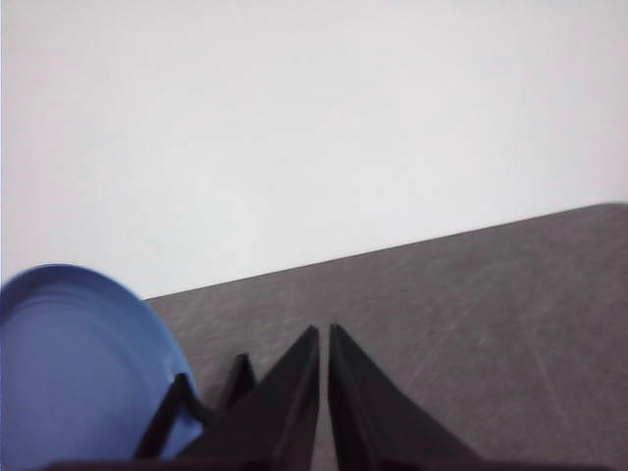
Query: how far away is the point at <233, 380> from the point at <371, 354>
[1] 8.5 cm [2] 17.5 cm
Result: [2] 17.5 cm
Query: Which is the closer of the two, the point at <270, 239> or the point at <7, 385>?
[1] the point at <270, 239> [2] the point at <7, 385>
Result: [2] the point at <7, 385>
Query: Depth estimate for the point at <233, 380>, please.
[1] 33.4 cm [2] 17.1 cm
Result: [1] 33.4 cm
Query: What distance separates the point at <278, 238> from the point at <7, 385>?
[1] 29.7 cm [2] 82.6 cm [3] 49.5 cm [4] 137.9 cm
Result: [3] 49.5 cm
